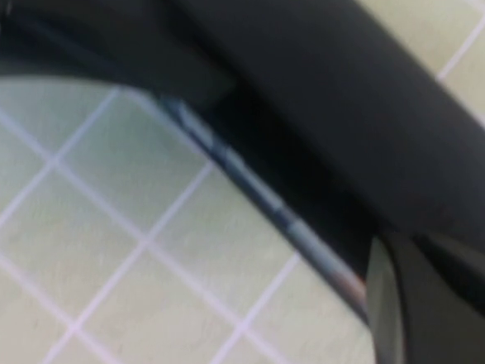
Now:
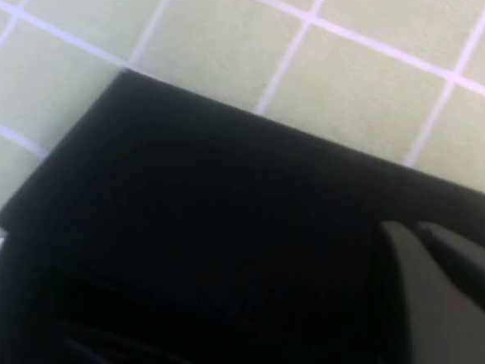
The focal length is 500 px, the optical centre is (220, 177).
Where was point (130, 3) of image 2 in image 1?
out of view
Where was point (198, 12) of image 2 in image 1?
out of view
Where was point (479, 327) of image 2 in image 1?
on the gripper
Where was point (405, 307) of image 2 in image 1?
on the gripper
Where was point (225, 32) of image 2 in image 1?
out of view
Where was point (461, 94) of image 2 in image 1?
out of view
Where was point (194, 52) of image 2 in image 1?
out of view
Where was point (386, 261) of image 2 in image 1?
on the gripper
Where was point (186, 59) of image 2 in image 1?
out of view
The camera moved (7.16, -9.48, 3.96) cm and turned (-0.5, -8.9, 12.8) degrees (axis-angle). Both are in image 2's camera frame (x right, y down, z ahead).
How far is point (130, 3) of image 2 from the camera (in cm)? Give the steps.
In image 1: out of view, so can't triangulate
Depth by eye ≈ 17.2 cm
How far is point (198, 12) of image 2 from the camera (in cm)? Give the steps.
In image 1: out of view, so can't triangulate
Depth by eye ≈ 16.6 cm
